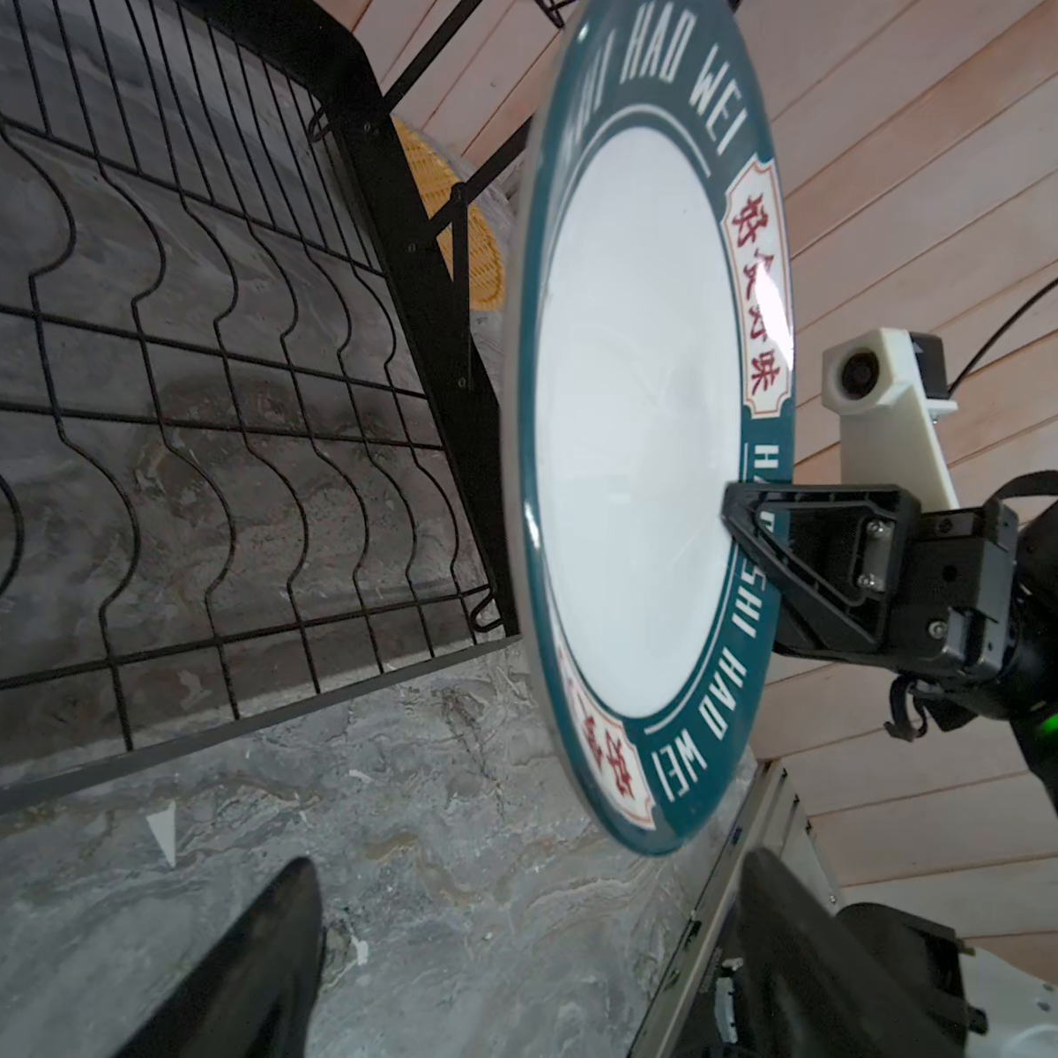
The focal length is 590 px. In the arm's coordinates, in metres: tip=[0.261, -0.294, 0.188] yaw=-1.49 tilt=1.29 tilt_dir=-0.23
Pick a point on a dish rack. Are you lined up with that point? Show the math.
Dish rack: at (119, 409)
Going straight down, the gripper lands at: (117, 984)
Gap right in the image ≈ -0.078 m
Gap up in the image ≈ 0.185 m
Image right, in the arm's axes = (cos(yaw), sin(yaw)) = (cos(-1.49), sin(-1.49)) = (0.081, -0.997)
Image up, in the arm's axes = (-sin(yaw), cos(yaw)) = (0.997, 0.081)
Move = gap right × image right + gap up × image up = -0.078 × (0.081, -0.997) + 0.185 × (0.997, 0.081) = (0.178, 0.093) m
Goal = tip + move = (0.261, -0.294) + (0.178, 0.093) = (0.439, -0.201) m
Distance to move = √(0.178² + 0.093²) = 0.201 m
Lined up (within 0.02 m)? 0.201 ≥ 0.02, so no
